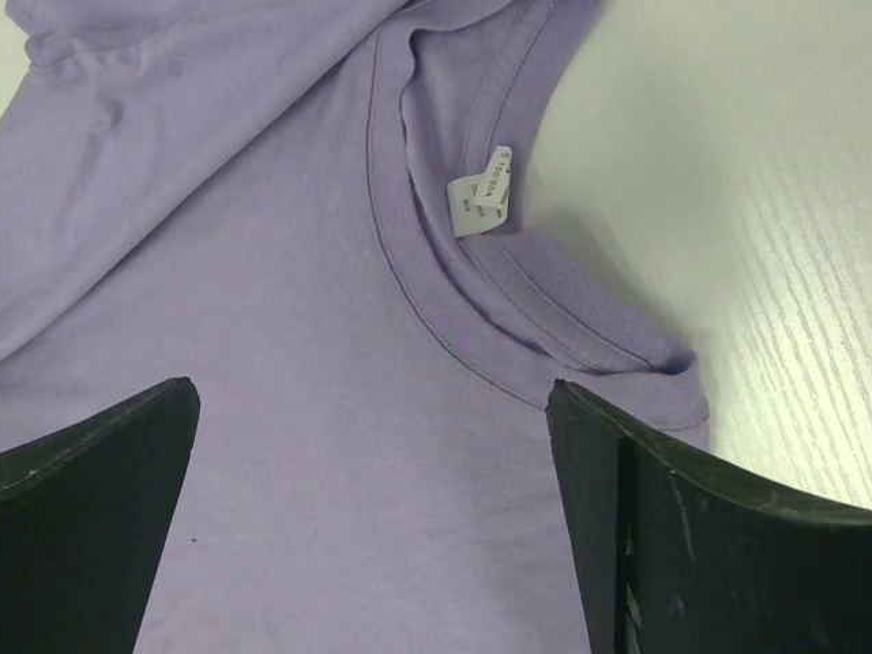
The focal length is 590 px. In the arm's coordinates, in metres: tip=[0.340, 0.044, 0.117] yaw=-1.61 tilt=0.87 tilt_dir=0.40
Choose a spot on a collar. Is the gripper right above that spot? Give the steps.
Collar: pixel (470, 293)
Spot straight below the gripper: (488, 342)
Error right in the picture ≈ -0.008 m
Error up in the picture ≈ 0.020 m
Picture right, in the arm's axes = (cos(yaw), sin(yaw)) = (cos(-1.61), sin(-1.61)) = (-0.039, -0.999)
Picture up, in the arm's axes = (-sin(yaw), cos(yaw)) = (0.999, -0.039)
Move = error right · picture right + error up · picture up = -0.008 · (-0.039, -0.999) + 0.020 · (0.999, -0.039) = (0.020, 0.007) m
Goal = tip + move = (0.340, 0.044) + (0.020, 0.007) = (0.360, 0.051) m
Distance to move = √(0.020² + 0.007²) = 0.021 m
Lined up (within 0.02 m)? 0.021 ≥ 0.02, so no
